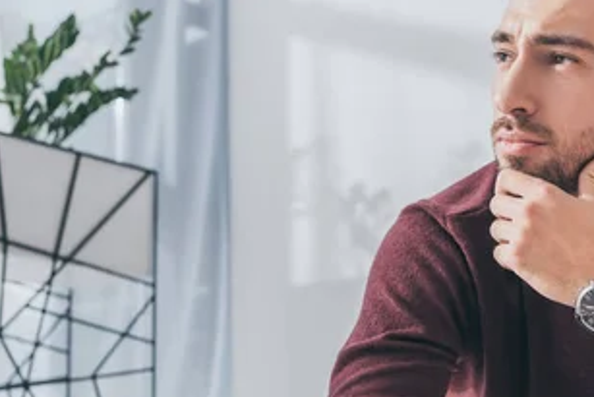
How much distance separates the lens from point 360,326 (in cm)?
111

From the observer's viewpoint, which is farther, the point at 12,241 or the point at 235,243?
the point at 235,243

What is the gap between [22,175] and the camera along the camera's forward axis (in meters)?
2.16

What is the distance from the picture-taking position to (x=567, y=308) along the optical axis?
3.68ft

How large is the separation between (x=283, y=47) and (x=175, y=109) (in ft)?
1.03

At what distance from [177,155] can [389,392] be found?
2034 millimetres

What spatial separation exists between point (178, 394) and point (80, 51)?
0.87 meters

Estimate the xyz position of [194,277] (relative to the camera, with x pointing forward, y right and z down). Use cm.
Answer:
(294, -25, 19)

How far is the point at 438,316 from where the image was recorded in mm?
1101

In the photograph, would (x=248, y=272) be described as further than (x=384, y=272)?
Yes

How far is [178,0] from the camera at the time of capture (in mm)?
3057

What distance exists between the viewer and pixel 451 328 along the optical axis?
1.11m

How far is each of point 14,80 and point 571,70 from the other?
5.01 ft

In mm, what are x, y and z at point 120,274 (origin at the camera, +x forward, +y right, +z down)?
(2321, -337, 145)

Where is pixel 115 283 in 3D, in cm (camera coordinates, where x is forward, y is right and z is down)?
(272, -41, 19)

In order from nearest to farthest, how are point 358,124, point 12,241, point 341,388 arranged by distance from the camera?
point 341,388 → point 12,241 → point 358,124

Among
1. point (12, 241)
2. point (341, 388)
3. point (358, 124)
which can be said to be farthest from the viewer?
point (358, 124)

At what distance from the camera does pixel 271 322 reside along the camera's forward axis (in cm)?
285

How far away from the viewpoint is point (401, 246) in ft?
3.78

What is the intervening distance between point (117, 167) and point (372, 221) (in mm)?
643

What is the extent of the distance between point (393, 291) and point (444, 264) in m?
0.06

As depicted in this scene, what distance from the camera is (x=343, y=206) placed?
2759 mm
